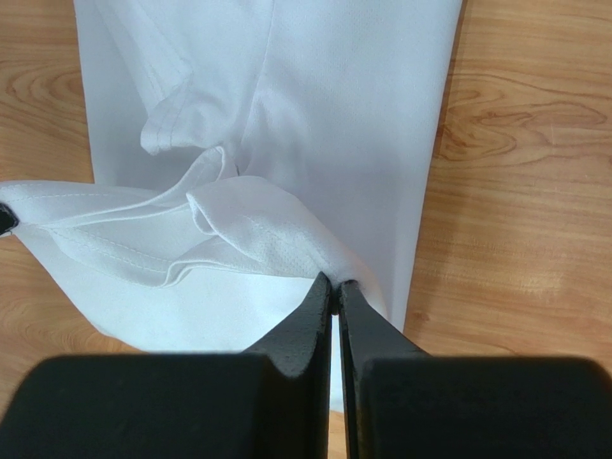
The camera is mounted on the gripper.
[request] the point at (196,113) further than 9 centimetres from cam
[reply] Yep.
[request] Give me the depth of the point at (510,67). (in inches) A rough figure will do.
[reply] 7 inches.
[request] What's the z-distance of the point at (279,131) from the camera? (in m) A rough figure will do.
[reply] 0.22 metres.
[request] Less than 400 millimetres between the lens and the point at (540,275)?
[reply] Yep.
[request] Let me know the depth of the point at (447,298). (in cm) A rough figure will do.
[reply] 22 centimetres.
